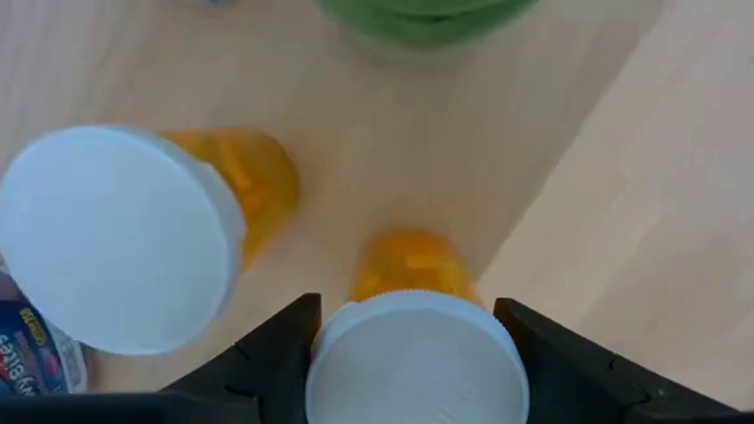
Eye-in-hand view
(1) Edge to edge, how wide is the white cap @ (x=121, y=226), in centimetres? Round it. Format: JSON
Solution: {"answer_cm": 5}
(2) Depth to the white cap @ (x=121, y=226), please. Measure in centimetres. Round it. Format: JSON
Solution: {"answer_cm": 8}
